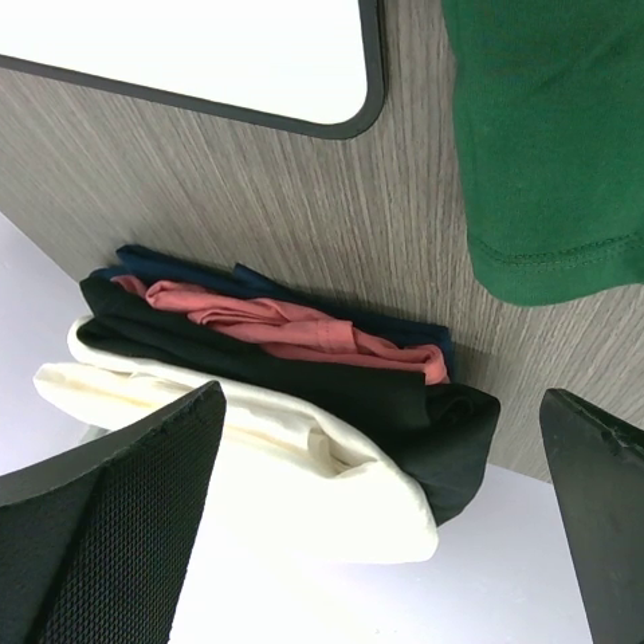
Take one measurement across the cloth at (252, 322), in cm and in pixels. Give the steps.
Physical span ≈ 16.9 cm
Opposite edges: (147, 299), (444, 365)
Apparent span = sqrt((444 - 147)^2 + (365 - 299)^2) = 304 px
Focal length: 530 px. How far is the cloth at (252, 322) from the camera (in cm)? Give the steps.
Depth = focal length * physical span / apparent span = 530 * 16.9 / 304 = 29.5 cm
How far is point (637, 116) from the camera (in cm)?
12.5
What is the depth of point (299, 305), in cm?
28.7
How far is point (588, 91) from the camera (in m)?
0.12
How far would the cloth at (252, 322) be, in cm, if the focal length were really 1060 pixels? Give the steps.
Depth = focal length * physical span / apparent span = 1060 * 16.9 / 304 = 58.9 cm
